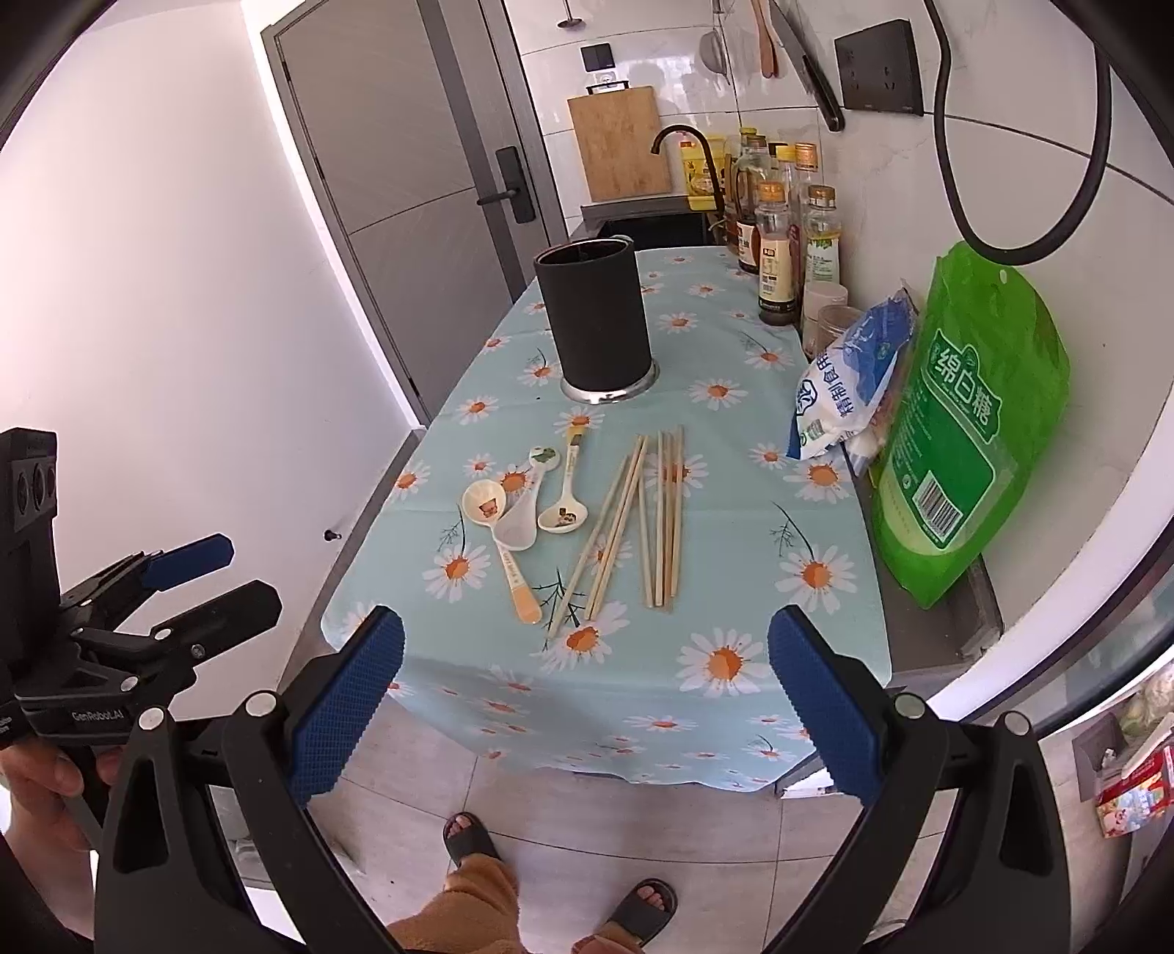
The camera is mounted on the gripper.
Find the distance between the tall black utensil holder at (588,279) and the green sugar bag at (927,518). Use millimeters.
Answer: Approx. 358 millimeters.
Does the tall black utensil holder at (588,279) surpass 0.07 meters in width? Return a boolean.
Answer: True
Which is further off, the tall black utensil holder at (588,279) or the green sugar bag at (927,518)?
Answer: The tall black utensil holder.
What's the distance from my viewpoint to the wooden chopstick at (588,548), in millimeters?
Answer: Approx. 360 millimeters.
